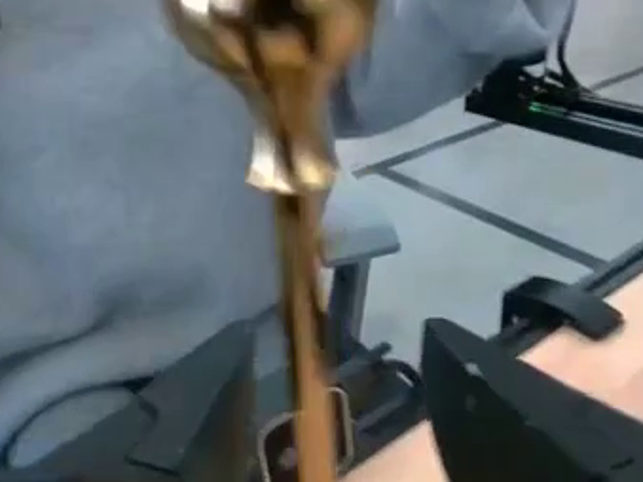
camera-to-pixel [52, 114] distance (cm):
37.0
the grey sweatshirt near [105, 179] camera distance (cm):
39.7
depth to pixel [530, 386] (cm):
7.9
camera depth of pixel [202, 192] (cm):
43.2
depth to pixel [626, 126] (cm):
56.8
camera depth of pixel [395, 285] (cm):
187.0
